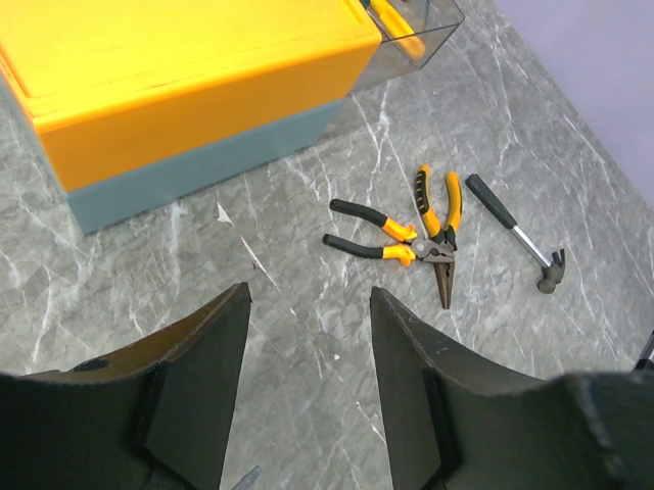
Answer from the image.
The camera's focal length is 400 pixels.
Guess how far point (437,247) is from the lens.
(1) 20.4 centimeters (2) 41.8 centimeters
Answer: (2)
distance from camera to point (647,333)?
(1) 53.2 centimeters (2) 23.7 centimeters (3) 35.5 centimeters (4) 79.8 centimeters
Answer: (1)
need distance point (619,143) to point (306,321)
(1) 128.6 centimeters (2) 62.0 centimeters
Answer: (2)
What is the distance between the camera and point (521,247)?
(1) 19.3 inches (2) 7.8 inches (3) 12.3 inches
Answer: (1)
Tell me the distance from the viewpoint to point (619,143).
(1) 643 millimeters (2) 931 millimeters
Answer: (1)
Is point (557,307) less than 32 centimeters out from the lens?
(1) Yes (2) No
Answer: (2)
